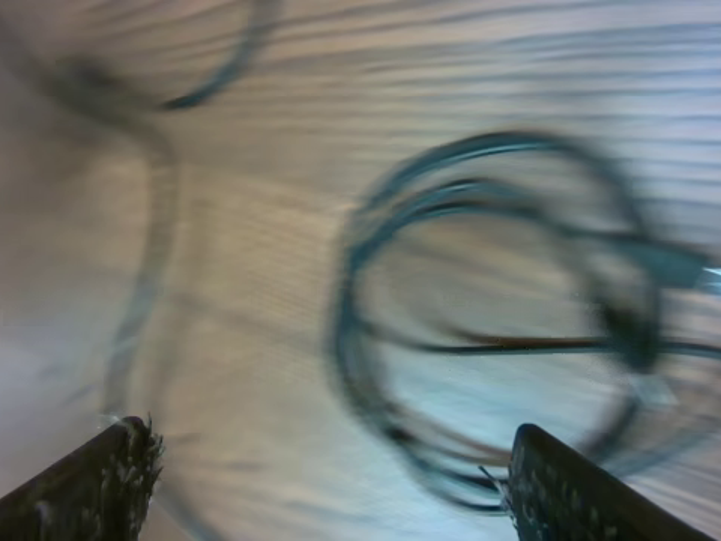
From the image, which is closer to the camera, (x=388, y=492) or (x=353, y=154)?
(x=353, y=154)

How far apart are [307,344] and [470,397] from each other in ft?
0.283

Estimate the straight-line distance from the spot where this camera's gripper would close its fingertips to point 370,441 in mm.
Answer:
169

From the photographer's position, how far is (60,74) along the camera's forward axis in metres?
0.283

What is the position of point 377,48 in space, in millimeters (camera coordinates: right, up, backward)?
(7, 97, -212)

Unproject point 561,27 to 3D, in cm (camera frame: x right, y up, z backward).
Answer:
(7.6, 9.2, -18.6)

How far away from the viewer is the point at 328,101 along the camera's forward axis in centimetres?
22.5

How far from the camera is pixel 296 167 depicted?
0.780ft

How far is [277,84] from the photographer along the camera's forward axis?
9.15 inches

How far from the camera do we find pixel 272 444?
0.918 feet

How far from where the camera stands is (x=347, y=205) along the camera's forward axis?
0.761 ft

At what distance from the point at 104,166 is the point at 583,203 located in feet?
0.854

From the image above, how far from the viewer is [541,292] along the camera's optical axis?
20.8 cm

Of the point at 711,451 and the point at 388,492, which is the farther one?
the point at 388,492

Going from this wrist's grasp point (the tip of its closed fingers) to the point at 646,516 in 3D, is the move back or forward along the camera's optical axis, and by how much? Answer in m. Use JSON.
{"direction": "back", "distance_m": 0.033}

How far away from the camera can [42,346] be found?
342mm

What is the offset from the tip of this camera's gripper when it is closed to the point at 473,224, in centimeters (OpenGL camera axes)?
(5.3, 5.4, -11.8)

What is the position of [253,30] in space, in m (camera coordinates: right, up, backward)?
(-0.052, 0.116, -0.231)

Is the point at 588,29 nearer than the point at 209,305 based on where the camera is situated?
Yes

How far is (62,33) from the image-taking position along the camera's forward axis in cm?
27.7

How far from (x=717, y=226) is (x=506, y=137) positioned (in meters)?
0.082

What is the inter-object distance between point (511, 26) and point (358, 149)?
0.260ft

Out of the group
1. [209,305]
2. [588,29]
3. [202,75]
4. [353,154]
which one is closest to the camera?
[588,29]

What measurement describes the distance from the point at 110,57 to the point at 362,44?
0.153m

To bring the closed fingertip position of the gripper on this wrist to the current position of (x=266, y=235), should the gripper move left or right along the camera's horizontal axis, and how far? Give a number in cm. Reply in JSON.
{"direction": "left", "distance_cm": 4.5}

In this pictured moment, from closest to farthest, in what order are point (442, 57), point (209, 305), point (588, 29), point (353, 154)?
point (588, 29)
point (442, 57)
point (353, 154)
point (209, 305)
